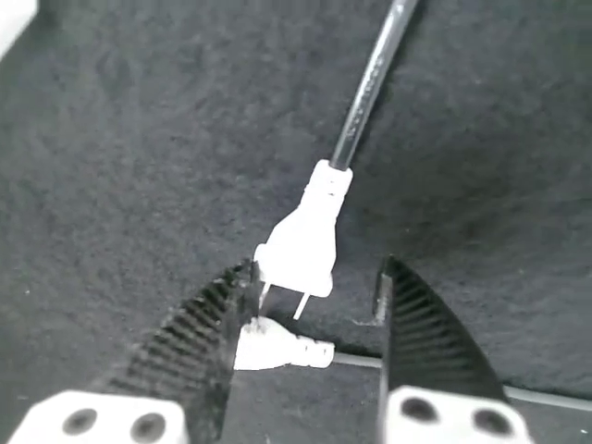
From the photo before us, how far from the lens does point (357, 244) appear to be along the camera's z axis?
12.6 centimetres

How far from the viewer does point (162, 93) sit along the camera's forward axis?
10.4cm

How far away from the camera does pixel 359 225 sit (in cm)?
12.3

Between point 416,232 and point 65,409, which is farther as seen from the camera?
point 416,232

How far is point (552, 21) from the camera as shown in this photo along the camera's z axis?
9.1 cm

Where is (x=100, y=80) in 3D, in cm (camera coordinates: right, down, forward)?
(-4.6, -3.3, 10.2)

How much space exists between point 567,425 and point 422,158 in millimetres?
145

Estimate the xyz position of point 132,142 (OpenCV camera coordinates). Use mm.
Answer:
(-42, -19, 111)

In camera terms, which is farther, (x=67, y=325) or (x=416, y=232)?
(x=67, y=325)

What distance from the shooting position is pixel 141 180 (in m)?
0.117

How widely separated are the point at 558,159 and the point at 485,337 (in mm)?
68

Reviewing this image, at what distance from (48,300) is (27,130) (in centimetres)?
6.3

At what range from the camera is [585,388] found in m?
0.160

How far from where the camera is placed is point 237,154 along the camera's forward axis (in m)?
0.112

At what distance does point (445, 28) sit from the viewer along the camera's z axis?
0.305 ft

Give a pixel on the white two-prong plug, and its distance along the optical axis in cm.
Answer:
(300, 245), 11.5 cm

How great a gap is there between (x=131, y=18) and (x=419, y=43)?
65 millimetres

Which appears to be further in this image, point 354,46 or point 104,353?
point 104,353
